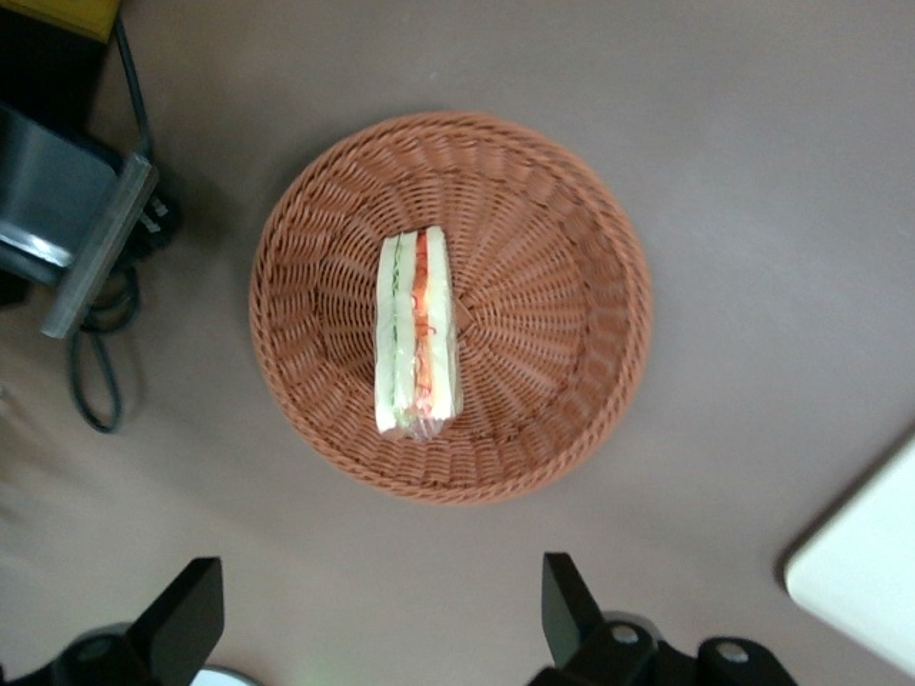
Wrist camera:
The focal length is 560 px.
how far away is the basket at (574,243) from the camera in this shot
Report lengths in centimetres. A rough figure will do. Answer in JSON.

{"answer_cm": 42}

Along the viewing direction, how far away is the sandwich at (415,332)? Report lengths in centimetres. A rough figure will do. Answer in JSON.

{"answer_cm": 37}

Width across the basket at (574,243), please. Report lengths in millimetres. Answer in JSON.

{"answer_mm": 290}

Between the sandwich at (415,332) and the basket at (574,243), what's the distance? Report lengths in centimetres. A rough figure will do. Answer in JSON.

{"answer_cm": 15}

